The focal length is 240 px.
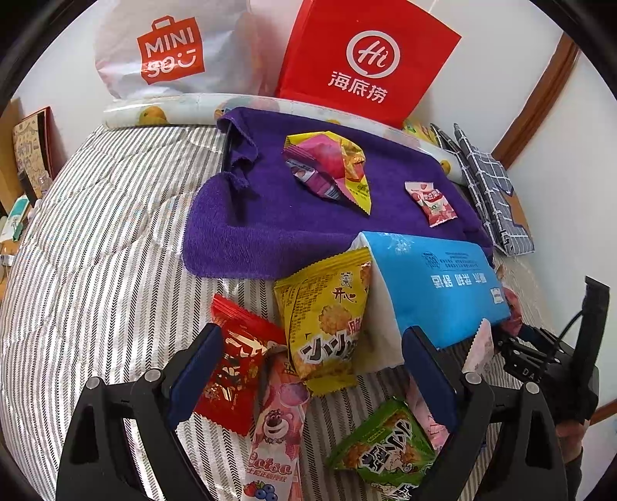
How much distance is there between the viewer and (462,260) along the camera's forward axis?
0.553ft

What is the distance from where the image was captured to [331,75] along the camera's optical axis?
0.900ft

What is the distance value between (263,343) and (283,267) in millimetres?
55

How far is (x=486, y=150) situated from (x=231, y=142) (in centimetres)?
76.6

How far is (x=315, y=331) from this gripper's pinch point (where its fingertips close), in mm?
13

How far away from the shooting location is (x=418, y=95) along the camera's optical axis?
0.301m

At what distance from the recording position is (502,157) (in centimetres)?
52.5

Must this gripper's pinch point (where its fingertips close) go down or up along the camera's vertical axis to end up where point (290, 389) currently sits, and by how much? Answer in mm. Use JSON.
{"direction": "down", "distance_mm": 34}

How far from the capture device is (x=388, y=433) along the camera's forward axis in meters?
0.112

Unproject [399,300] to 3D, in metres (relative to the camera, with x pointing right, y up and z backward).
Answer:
(0.049, -0.021, -0.127)

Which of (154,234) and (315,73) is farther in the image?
(315,73)

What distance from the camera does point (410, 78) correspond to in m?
0.274

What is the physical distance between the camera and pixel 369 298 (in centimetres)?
14.0

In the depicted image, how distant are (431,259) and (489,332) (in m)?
0.076

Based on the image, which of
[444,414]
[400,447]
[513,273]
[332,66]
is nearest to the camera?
[444,414]

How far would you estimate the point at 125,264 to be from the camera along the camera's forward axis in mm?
138

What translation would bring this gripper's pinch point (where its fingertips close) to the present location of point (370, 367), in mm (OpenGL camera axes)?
(37, -33, -8)

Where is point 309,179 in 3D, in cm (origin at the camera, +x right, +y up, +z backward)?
(-0.3, 7.5, -20.6)

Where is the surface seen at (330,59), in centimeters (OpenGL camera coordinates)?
(2.5, 29.6, -25.1)

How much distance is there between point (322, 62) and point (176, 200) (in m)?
0.281

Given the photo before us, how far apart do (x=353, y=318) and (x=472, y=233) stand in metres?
0.266

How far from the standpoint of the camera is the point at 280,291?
0.158 meters

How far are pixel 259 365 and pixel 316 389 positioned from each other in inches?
1.32

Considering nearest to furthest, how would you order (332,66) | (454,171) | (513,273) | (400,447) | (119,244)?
(400,447), (119,244), (332,66), (513,273), (454,171)

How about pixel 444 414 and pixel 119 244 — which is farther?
pixel 119 244

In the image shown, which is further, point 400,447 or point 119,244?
point 119,244

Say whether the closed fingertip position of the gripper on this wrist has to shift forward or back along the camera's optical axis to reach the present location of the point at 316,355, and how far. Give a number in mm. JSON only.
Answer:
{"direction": "back", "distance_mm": 23}
